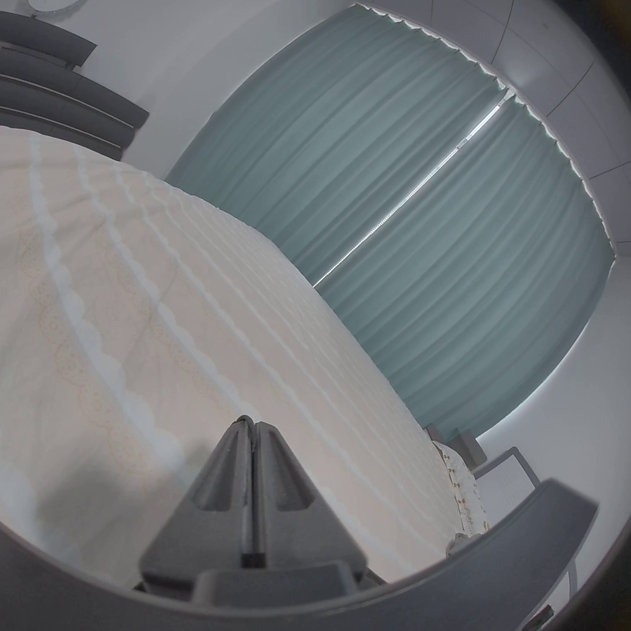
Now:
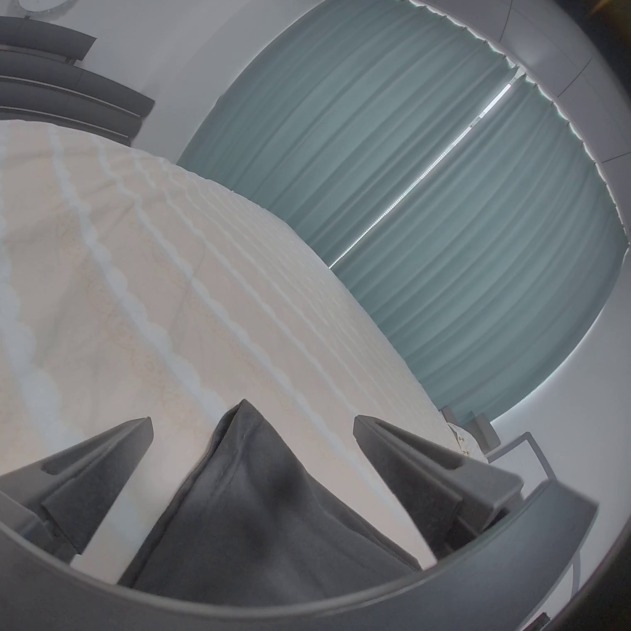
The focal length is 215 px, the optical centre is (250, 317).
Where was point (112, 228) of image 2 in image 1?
[77, 247]
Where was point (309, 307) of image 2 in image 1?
[289, 330]
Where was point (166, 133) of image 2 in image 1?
[159, 146]
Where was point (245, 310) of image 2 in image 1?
[215, 337]
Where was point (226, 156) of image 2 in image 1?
[217, 171]
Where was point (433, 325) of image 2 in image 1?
[419, 344]
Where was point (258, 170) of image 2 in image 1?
[248, 186]
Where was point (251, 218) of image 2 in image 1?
[236, 235]
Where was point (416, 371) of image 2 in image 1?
[401, 389]
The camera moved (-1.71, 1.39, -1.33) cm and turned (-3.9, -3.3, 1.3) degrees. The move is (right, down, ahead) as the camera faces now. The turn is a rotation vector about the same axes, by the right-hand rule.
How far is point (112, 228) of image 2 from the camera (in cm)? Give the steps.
In image 1: (77, 247)
Lens distortion: too large to triangulate
Depth ≈ 17.0 cm
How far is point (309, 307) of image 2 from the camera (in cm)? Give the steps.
In image 1: (289, 330)
Lens distortion: small
Corrected for the turn = (289, 330) rotated by (3.9, 3.3, -1.3) degrees = (302, 314)
Disparity in x = 302 − 309 = -7 px, too small to triangulate
Depth ≈ 38.8 cm
